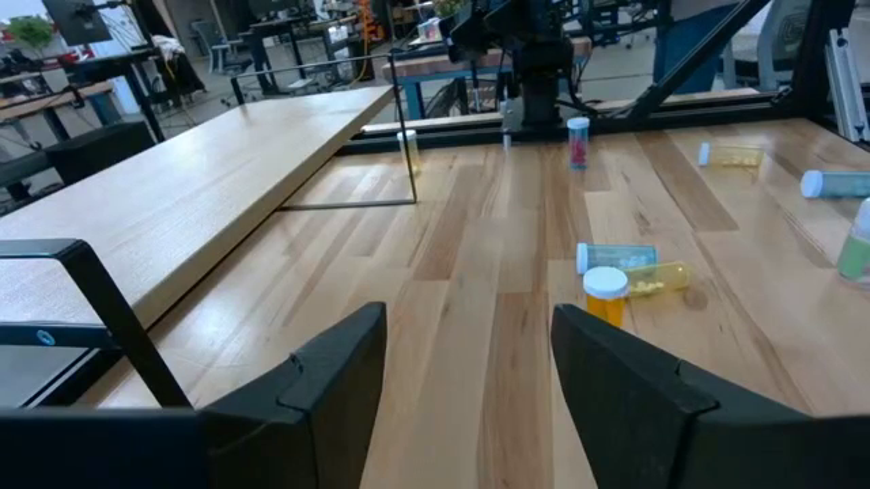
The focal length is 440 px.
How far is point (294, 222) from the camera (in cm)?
56.5
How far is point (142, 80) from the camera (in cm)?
370.2
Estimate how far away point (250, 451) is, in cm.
4.0
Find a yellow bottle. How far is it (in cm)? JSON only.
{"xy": [605, 280], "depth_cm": 27.2}
